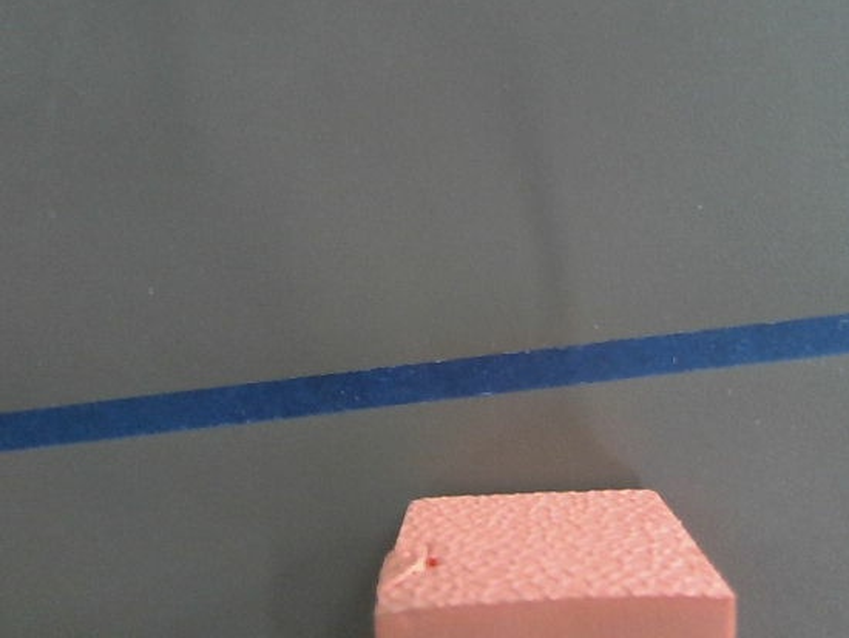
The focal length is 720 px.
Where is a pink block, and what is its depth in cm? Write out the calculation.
Location: (575, 564)
Edge pixels: (385, 563), (709, 563)
Size in the image = 709 - 385 = 324 px
Actual size ≈ 5.8 cm
Depth = focal length * actual size / size in the image = 720 * 5.8 / 324 = 12.9 cm
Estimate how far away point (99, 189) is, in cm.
17.9
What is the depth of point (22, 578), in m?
0.176
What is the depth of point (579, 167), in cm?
17.7
